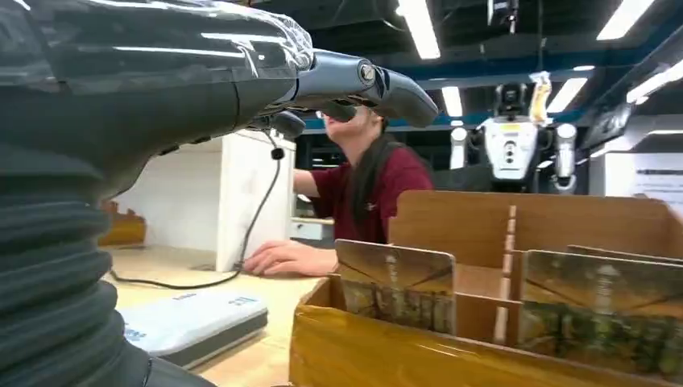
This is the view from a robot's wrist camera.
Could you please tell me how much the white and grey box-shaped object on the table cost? I'm sorry, but I can't tell its price from a photo.
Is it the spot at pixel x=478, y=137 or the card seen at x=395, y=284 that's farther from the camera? spot at pixel x=478, y=137
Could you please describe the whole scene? A dark, glossy robotic hand and arm reach in from the left above a light-coloured table, where a cardboard box with brown tape holds flat, picture-printed items. A person in a dark red shirt is behind the table with a hand resting on it. In the background, a white and black humanoid robot stands under bright ceiling lights.
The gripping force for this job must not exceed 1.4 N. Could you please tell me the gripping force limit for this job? 1.4 N
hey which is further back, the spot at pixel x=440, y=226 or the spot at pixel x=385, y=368 spot at pixel x=440, y=226
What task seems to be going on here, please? The robot seems to be handling the flat printed items in a cardboard box, though the exact step isn't clear.
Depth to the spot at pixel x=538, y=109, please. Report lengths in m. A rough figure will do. 1.91
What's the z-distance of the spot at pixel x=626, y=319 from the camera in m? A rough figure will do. 0.13
